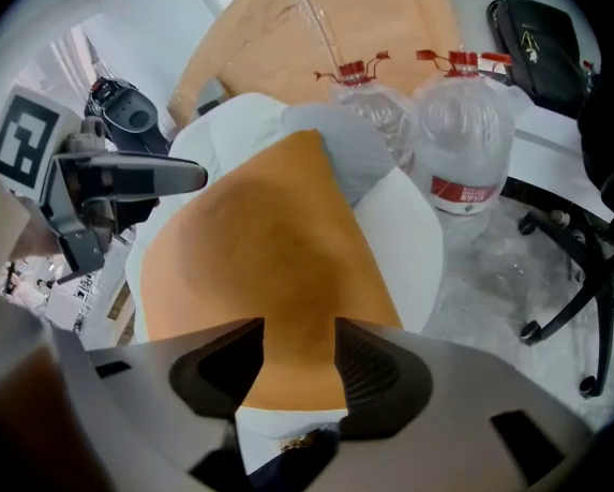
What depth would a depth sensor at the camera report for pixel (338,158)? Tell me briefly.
Maybe 26.0 centimeters.

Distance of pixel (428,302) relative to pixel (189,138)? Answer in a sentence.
I'd say 69.4 centimeters.

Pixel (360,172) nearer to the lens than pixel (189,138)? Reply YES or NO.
YES.

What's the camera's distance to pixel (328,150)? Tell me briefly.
26.1 centimeters, roughly.

